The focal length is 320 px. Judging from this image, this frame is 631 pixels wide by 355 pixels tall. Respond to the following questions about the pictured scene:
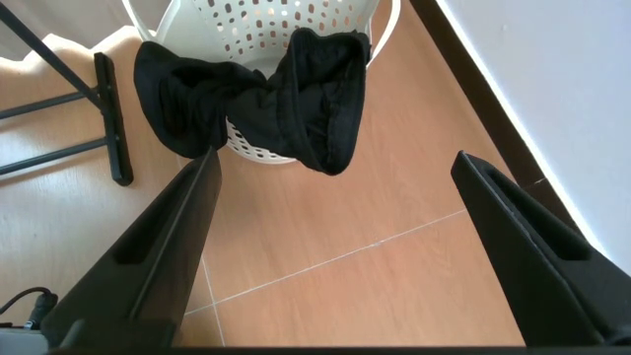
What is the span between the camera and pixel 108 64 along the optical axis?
0.91 meters

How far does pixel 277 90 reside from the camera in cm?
50.4

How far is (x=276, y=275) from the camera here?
0.74m

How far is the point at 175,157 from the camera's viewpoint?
0.83 m

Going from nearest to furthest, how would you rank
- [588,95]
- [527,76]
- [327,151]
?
[327,151] < [588,95] < [527,76]

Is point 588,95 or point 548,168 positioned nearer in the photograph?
point 588,95

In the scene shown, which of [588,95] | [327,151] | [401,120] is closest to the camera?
[327,151]

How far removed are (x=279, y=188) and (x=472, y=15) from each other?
674 millimetres

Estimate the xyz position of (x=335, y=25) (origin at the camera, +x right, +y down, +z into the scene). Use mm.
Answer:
(47, -352, 732)

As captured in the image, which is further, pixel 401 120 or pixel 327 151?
pixel 401 120

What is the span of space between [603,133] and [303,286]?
27.03 inches

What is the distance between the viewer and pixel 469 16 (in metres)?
0.84

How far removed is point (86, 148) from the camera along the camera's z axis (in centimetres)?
81.6

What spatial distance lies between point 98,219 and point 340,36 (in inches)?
27.79

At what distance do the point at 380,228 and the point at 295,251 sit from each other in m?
0.21

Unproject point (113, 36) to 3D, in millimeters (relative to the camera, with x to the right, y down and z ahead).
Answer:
(-599, -421, 942)

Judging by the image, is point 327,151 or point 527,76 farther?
point 527,76

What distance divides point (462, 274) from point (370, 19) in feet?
1.96

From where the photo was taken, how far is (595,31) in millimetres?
581

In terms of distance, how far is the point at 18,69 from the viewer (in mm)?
898

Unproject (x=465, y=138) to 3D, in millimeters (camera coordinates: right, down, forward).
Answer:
(412, -109, 874)

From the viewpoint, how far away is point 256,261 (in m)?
0.75

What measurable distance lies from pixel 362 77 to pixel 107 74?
2.592ft
